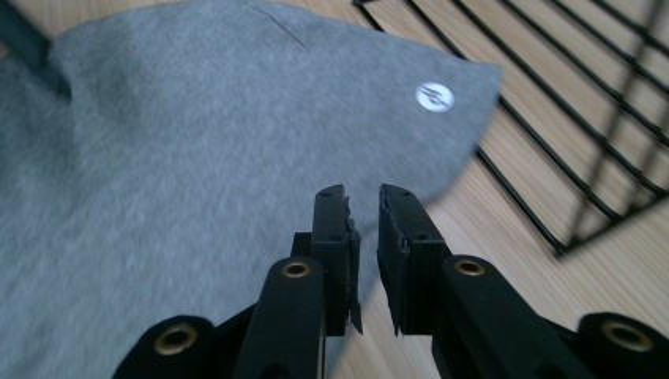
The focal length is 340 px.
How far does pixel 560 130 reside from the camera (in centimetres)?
17.8

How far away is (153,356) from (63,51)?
0.210 m

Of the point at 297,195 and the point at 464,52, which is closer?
the point at 297,195

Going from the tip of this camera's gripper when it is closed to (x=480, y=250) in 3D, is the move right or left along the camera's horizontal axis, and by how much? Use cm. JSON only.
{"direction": "right", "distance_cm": 5.3}

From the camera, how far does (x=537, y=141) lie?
17.2 centimetres

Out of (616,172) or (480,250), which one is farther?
(616,172)

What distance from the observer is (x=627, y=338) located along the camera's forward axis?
0.177 ft

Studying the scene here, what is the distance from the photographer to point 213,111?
17.5 cm

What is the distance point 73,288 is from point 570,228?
0.680 ft

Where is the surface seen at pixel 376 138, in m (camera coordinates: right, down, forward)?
(0.021, -0.025, 0.171)

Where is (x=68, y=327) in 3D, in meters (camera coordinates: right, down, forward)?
(-0.097, 0.051, 0.124)

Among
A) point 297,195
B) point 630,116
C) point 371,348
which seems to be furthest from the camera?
point 630,116

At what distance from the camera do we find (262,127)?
0.172 m

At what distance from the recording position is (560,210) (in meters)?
0.155

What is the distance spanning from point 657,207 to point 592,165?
0.104ft

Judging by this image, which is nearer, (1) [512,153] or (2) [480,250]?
(2) [480,250]

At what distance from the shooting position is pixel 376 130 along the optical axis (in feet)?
0.570

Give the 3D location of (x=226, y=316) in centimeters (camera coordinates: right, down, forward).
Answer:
(-3.9, 4.6, 12.5)

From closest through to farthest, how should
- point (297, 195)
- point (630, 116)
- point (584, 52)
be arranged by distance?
point (297, 195) < point (630, 116) < point (584, 52)

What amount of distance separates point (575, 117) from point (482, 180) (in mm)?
69

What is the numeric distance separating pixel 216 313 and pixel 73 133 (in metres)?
0.116

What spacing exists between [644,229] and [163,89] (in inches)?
9.51

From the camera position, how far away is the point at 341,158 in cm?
16.5

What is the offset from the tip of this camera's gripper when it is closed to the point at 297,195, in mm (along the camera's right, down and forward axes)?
(-25, -4, 42)

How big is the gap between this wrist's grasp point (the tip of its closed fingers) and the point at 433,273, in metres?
0.043

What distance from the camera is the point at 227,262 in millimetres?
138

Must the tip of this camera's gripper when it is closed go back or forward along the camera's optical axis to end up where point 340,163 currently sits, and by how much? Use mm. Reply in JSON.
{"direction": "forward", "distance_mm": 51}
